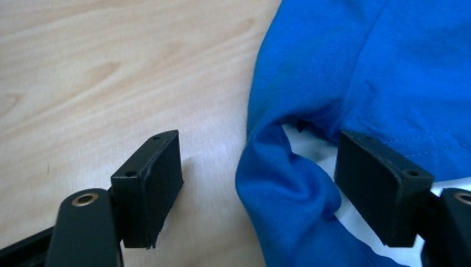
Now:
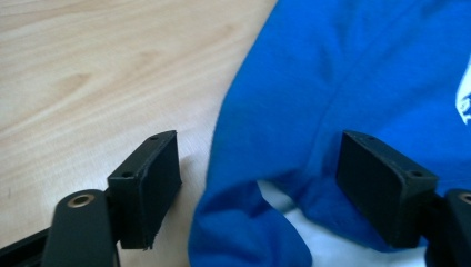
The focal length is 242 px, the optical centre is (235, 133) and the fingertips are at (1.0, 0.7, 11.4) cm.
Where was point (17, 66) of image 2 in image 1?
[52, 55]
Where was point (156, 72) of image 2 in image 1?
[182, 61]
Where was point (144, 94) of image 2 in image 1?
[171, 80]
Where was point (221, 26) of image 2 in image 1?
[243, 20]
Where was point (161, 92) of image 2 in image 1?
[187, 79]
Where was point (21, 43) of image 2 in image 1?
[56, 35]
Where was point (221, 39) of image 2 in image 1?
[243, 32]
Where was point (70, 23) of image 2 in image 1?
[100, 17]
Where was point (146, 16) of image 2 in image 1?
[171, 11]
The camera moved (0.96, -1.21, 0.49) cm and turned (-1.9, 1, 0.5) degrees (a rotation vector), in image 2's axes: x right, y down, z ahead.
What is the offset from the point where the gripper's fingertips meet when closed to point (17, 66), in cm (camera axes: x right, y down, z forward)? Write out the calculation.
Match in image 1: (52, 55)
Lens distortion: small
Without the rotation = (52, 55) rotated by (1.9, -1, -0.5) degrees = (42, 47)
Disparity in x = 42 - 17 = 25 px
Pixels from centre = 42 - 235 = -193 px
Depth = (focal length × move right - pixels from centre × move ahead) / disparity = (242 × 0.96 - (-193) × 0.49) / 25 = (232.32 - (-94.57)) / 25 = 326.89 / 25 = 13.1 cm
Right of the camera ≈ -12.0 cm
Down from the camera ≈ -3.7 cm
From the fingertips = (right, down, depth) - fingertips = (-12.0, -3.7, 13.1) - (1.0, 0.7, 11.4) = (-13.0, -4.4, 1.7) cm
Between the fingers? no
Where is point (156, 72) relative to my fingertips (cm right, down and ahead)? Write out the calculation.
Match in image 1: (182, 61)
Lens distortion: small
Without the rotation = (182, 61) rotated by (1.9, -1, -0.5) degrees = (176, 52)
Disparity in x = 176 - 156 = 20 px
Pixels from centre = 176 - 235 = -59 px
Depth = (focal length × move right - pixels from centre × move ahead) / disparity = (242 × 0.96 - (-59) × 0.49) / 20 = (232.32 - (-28.91)) / 20 = 261.23 / 20 = 13.1 cm
Right of the camera = (x - centre x) × depth / focal length = (156 - 235) × 13.1 / 242 = -4.3 cm
Down from the camera = (y - centre y) × depth / focal length = (72 - 133) × 13.1 / 242 = -3.3 cm
From the fingertips = (right, down, depth) - fingertips = (-4.3, -3.3, 13.1) - (1.0, 0.7, 11.4) = (-5.3, -4.0, 1.7) cm
Between the fingers? no
